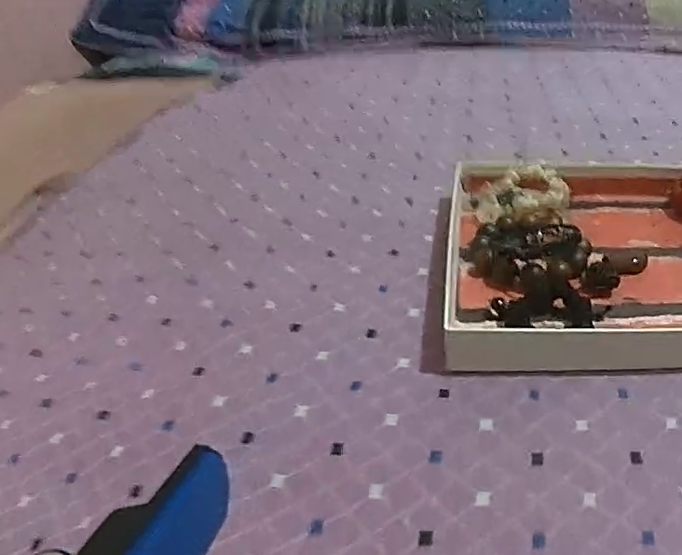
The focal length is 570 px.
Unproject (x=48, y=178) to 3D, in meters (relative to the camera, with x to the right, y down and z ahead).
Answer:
(-0.396, -0.127, 0.689)

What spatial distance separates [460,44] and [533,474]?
0.959 metres

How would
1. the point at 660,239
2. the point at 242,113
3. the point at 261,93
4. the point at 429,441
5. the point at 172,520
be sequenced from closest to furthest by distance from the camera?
the point at 172,520
the point at 429,441
the point at 660,239
the point at 242,113
the point at 261,93

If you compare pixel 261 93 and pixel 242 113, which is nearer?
pixel 242 113

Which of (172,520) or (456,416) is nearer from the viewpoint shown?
(172,520)

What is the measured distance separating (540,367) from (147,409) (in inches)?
9.80

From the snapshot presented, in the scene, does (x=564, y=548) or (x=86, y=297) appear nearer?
(x=564, y=548)

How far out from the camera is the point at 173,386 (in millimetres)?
365

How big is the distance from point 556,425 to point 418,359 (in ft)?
0.326

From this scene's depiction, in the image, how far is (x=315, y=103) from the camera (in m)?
0.804

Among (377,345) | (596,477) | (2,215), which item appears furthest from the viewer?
(2,215)

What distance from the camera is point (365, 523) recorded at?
263mm

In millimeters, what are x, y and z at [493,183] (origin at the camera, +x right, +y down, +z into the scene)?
(139, -88, 513)

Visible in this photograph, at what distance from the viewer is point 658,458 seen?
26.0 cm

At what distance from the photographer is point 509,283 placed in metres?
0.404

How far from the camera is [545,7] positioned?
3.237 ft

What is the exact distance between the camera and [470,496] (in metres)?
0.267

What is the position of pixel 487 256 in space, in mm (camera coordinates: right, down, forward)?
(108, -16, 416)

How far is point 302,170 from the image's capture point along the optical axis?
626mm

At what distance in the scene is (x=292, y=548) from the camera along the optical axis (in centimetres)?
25.8

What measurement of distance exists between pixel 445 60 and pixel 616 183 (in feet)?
1.876

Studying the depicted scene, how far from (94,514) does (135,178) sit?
0.485m

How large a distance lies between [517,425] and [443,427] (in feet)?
0.135
